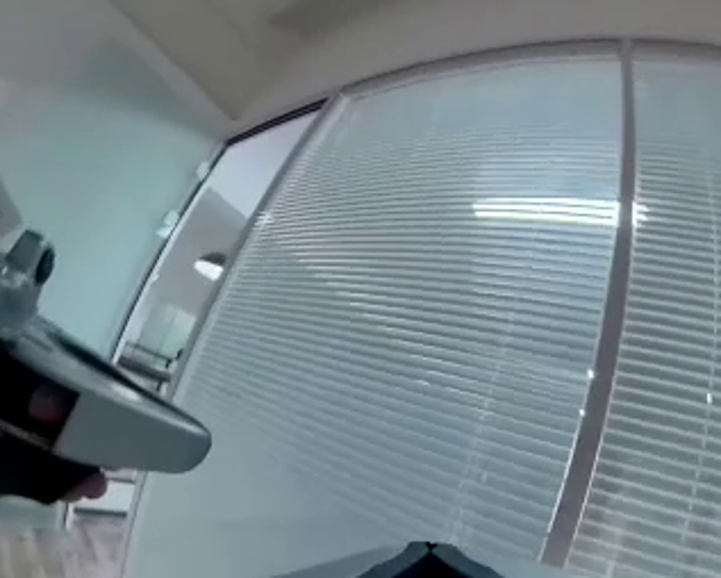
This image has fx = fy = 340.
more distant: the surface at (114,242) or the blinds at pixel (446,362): the surface at (114,242)
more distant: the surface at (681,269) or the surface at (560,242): the surface at (560,242)
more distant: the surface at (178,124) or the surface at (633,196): the surface at (178,124)
